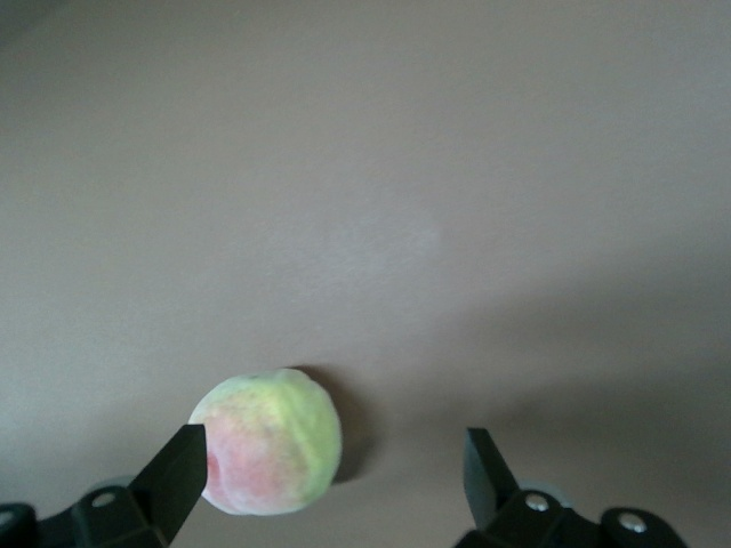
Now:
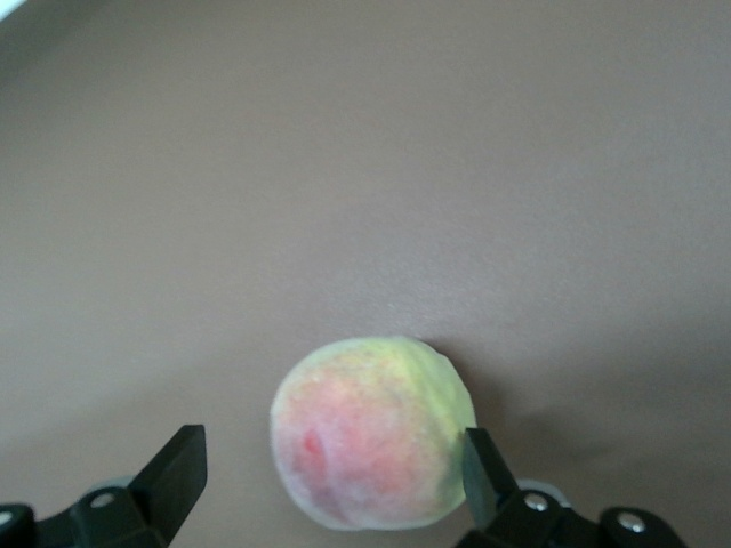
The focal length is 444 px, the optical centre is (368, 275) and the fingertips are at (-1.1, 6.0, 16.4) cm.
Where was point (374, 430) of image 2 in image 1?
[251, 454]
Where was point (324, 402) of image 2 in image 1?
[219, 432]
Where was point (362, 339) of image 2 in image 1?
[251, 380]
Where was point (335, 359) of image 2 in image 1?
[228, 398]
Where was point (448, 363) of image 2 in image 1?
[319, 393]
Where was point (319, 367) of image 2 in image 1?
[217, 404]
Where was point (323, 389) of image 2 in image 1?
[218, 423]
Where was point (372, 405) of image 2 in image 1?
[250, 437]
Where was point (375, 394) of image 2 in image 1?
[253, 428]
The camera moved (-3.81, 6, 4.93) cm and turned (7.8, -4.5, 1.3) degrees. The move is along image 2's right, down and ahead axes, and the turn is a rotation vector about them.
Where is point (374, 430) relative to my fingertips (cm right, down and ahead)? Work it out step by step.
In image 1: (251, 454)
Lens distortion: small
Corrected for the turn = (251, 454) rotated by (-7.8, 4.5, -1.3) degrees = (286, 527)
Disparity in y = 527 - 430 = 97 px
Pixels from centre = 527 - 275 = 252 px
Depth = (focal length · move down - pixels from centre · move ahead) / disparity = (444 · 6 - 252 · 4.93) / 97 = (2664 - 1242.36) / 97 = 1421.64 / 97 = 14.7 cm
Right of the camera = (x - centre x) · depth / focal length = (374 - 368) · 14.7 / 444 = 0.2 cm
Down from the camera = (y - centre y) · depth / focal length = (430 - 275) · 14.7 / 444 = 5.1 cm
Offset = (right, down, depth) - fingertips = (0.2, 5.1, 14.7) - (-1.1, 6.0, 16.4) = (1.3, -0.9, -1.7) cm
Between the fingers? maybe
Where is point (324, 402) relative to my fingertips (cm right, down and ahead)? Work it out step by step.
In image 1: (219, 432)
Lens distortion: small
Corrected for the turn = (219, 432) rotated by (-7.8, 4.5, -1.3) degrees = (254, 502)
Disparity in y = 502 - 402 = 100 px
Pixels from centre = 502 - 275 = 227 px
Depth = (focal length · move down - pixels from centre · move ahead) / disparity = (444 · 6 - 227 · 4.93) / 100 = (2664 - 1119.11) / 100 = 1544.89 / 100 = 15.4 cm
Right of the camera = (x - centre x) · depth / focal length = (324 - 368) · 15.4 / 444 = -1.5 cm
Down from the camera = (y - centre y) · depth / focal length = (402 - 275) · 15.4 / 444 = 4.4 cm
Offset = (right, down, depth) - fingertips = (-1.5, 4.4, 15.4) - (-1.1, 6.0, 16.4) = (-0.4, -1.6, -1.0) cm
Between the fingers? maybe
